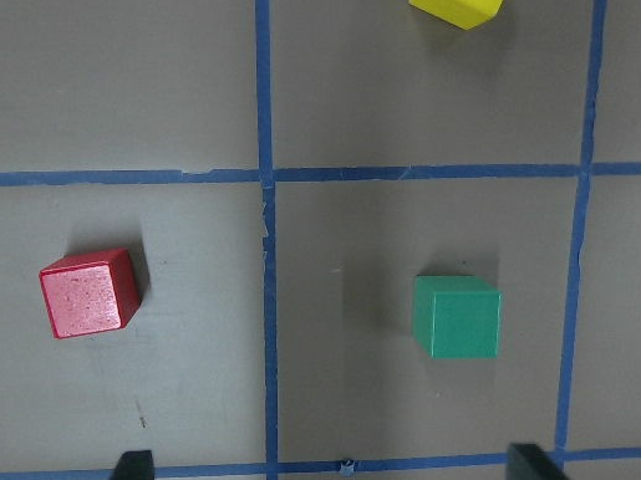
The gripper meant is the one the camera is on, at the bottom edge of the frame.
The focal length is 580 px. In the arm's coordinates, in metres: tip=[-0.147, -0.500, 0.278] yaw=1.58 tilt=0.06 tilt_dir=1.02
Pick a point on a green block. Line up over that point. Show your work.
Green block: at (456, 307)
Going straight down, the gripper lands at: (280, 274)
Gap right in the image: about 0.121 m
Gap up in the image: about -0.019 m
Image right, in the arm's axes = (cos(yaw), sin(yaw)) = (cos(1.58), sin(1.58)) = (-0.009, 1.000)
Image up, in the arm's axes = (-sin(yaw), cos(yaw)) = (-1.000, -0.009)
Move = gap right * image right + gap up * image up = 0.121 * (-0.009, 1.000) + (-0.019) * (-1.000, -0.009) = (0.018, 0.121) m
Goal = tip + move = (-0.147, -0.500) + (0.018, 0.121) = (-0.129, -0.379) m
Distance to move = sqrt(0.018^2 + 0.121^2) = 0.122 m
Already lined up (within 0.02 m)? 0.122 >= 0.02, so no
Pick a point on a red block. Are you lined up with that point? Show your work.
Red block: at (91, 291)
Going straight down, the gripper lands at: (280, 274)
Gap right in the image: about -0.128 m
Gap up in the image: about 0.001 m
Image right, in the arm's axes = (cos(yaw), sin(yaw)) = (cos(1.58), sin(1.58)) = (-0.009, 1.000)
Image up, in the arm's axes = (-sin(yaw), cos(yaw)) = (-1.000, -0.009)
Move = gap right * image right + gap up * image up = -0.128 * (-0.009, 1.000) + 0.001 * (-1.000, -0.009) = (0.000, -0.128) m
Goal = tip + move = (-0.147, -0.500) + (0.000, -0.128) = (-0.147, -0.628) m
Distance to move = sqrt(0.000^2 + (-0.128)^2) = 0.128 m
Lined up (within 0.02 m)? 0.128 >= 0.02, so no
